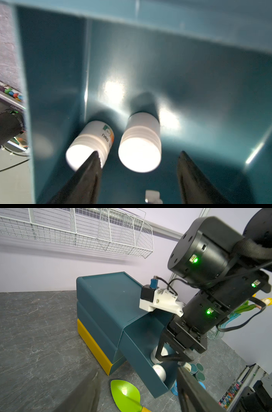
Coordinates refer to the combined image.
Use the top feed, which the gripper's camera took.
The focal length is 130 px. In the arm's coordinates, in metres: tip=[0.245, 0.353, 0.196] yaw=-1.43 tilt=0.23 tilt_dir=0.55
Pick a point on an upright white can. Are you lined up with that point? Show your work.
Upright white can: at (140, 143)
Where the gripper would land: (138, 151)
Gap right in the picture ~ 0.001 m
Gap up in the picture ~ 0.007 m
Picture right, in the arm's axes = (cos(yaw), sin(yaw)) = (cos(-1.43), sin(-1.43)) = (0.140, -0.990)
Picture up, in the arm's axes = (-sin(yaw), cos(yaw)) = (0.990, 0.140)
Move = gap right * picture right + gap up * picture up = 0.001 * (0.140, -0.990) + 0.007 * (0.990, 0.140) = (0.007, 0.000) m
Target = tip + move = (0.245, 0.353) + (0.007, 0.000) = (0.252, 0.353) m
Distance to move = sqrt(0.007**2 + 0.000**2) = 0.007 m
Lined up (within 0.02 m)? 0.007 < 0.02, so yes
